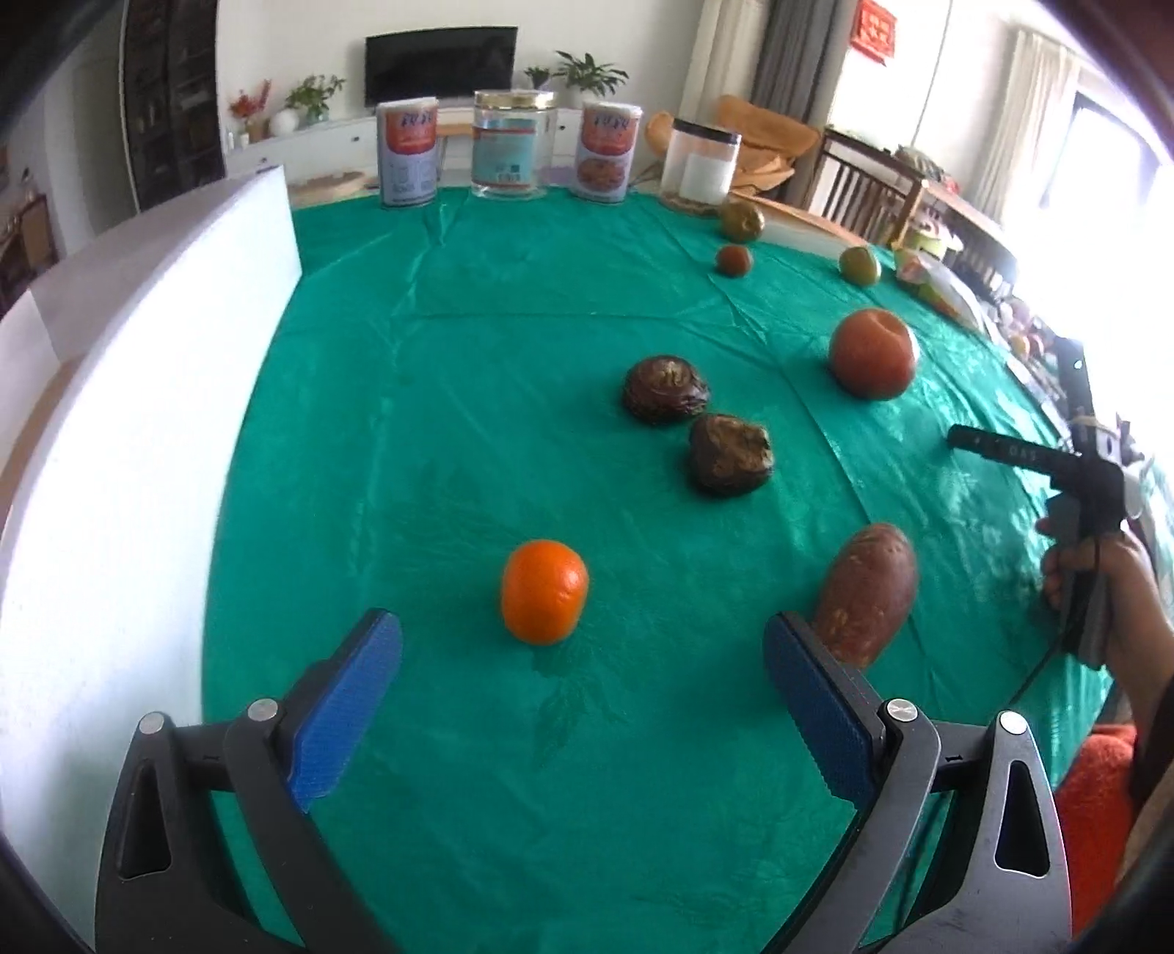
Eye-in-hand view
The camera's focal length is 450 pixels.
Operator: Across the image, toward the dark wrinkled fruit at (x=731, y=459), which way does the orange at (x=544, y=581) need to go? Left or right?
Robot: right
Operator: Someone wants to drag the orange at (x=544, y=581) to the sweet potato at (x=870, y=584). Do they drag it right or left in the picture?
Robot: right
Operator: Is the orange at (x=544, y=581) too wide relative to a 0.01 m gripper opening? Yes or no?
Robot: yes
